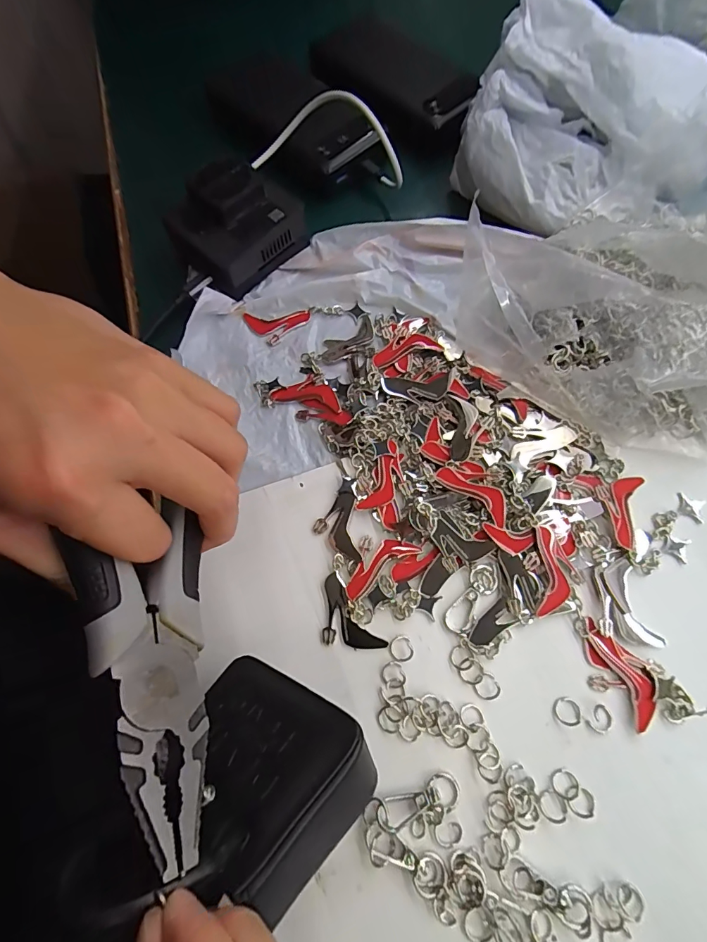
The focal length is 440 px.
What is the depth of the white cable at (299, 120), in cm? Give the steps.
Endpoints: (252, 162), (403, 182)
Physical span: about 10.4 cm
Span in pixels = sqrt((403 - 252)^2 + (182 - 162)^2) = 152 px
Distance = focal length * physical span / span in pixels = 440 * 10.4 / 152 = 30.1 cm
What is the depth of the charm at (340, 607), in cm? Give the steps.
Endpoints: (330, 573), (385, 648)
Physical span: about 5.0 cm
Span in pixels = sqrt((385 - 330)^2 + (648 - 573)^2) = 93 px
Distance = focal length * physical span / span in pixels = 440 * 5.0 / 93 = 23.7 cm
